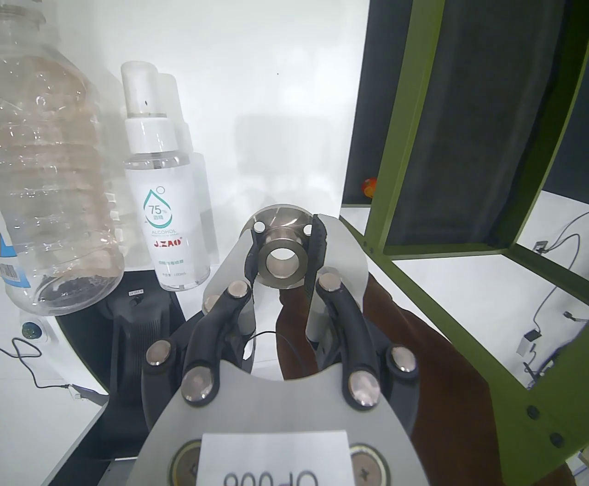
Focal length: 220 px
Could you estimate how much farther pixel <326, 140> is from the camera than pixel <245, 417> in metres? 0.112 meters.
What is the distance between the camera and pixel <315, 108> in metres? 0.153 meters.
For the log: distance between pixel <315, 108> and pixel <225, 106> in metres? 0.062 meters.
How far is pixel <207, 222> from pixel <326, 140> in metres? 0.115 meters.
Which is closer to the camera if you compare pixel <143, 328> and pixel <207, 222>? Pixel <207, 222>.
How far back from the lens is pixel <335, 251> in metres? 0.103 meters.
Distance from pixel <245, 417> to pixel <143, 328> in metres? 0.721 meters.
